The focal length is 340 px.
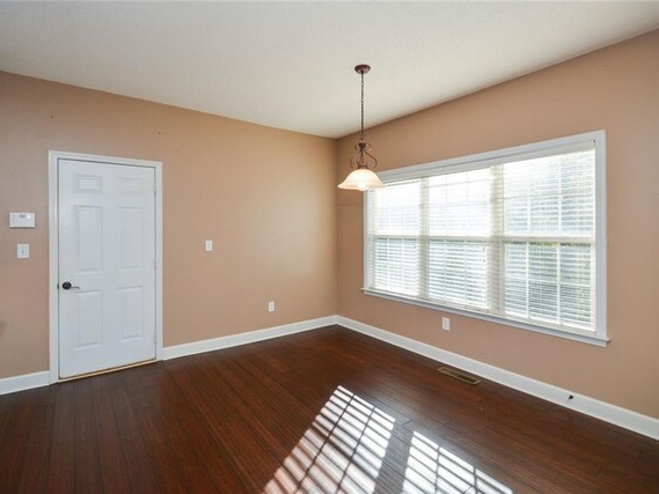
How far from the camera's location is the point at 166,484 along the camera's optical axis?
1.93 meters

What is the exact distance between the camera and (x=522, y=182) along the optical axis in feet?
10.3

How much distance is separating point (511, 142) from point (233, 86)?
2.69 metres

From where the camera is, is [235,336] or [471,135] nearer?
[471,135]

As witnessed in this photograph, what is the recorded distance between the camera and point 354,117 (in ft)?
13.9

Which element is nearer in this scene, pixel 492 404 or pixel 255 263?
pixel 492 404

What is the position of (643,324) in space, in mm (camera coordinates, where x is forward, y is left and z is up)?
(2515, -2259, -559)

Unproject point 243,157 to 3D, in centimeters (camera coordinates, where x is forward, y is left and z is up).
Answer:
(431, 111, 115)

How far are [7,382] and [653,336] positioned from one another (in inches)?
206

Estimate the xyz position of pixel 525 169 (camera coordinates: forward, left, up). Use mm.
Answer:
(3108, -1759, 700)

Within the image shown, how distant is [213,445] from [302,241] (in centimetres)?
304

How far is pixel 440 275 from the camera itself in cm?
385

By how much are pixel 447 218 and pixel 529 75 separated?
4.84 feet

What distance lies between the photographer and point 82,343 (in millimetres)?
3290

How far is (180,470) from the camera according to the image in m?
2.05

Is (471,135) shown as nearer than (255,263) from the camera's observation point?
Yes

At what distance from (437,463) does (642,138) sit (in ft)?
8.81

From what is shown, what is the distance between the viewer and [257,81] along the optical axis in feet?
10.4

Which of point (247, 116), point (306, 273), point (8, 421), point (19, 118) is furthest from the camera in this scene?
point (306, 273)

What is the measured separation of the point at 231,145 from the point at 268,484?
3589 millimetres

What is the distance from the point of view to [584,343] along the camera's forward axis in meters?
2.78

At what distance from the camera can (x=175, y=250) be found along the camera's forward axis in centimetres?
381

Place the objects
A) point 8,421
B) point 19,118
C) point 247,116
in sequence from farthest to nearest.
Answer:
point 247,116 → point 19,118 → point 8,421
